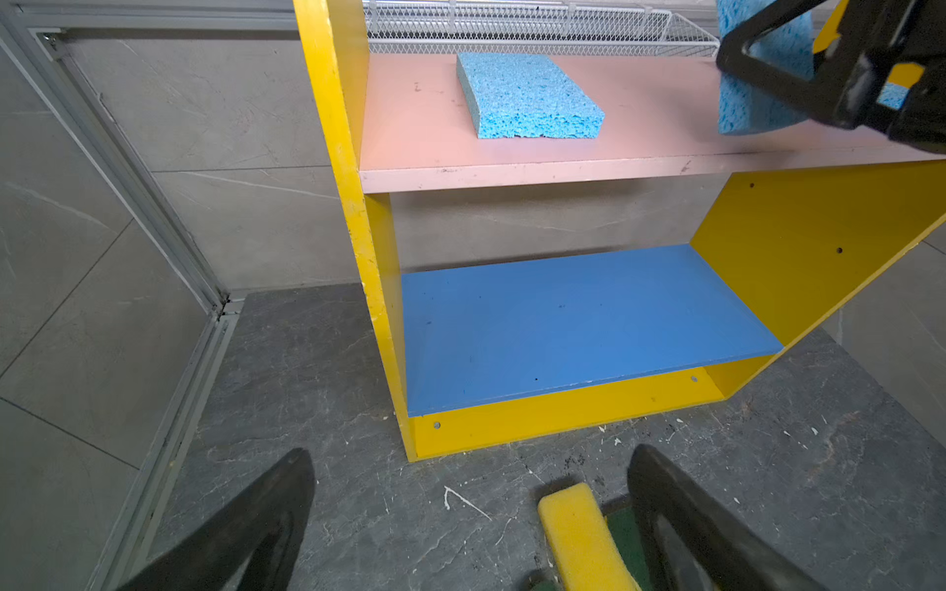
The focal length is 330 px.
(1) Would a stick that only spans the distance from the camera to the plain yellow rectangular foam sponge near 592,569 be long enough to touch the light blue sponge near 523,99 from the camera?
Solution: yes
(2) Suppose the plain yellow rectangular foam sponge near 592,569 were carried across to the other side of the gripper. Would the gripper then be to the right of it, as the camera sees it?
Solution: yes
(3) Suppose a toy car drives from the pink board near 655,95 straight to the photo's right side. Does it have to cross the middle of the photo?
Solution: no
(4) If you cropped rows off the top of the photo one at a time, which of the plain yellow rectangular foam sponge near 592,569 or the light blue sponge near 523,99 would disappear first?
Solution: the light blue sponge
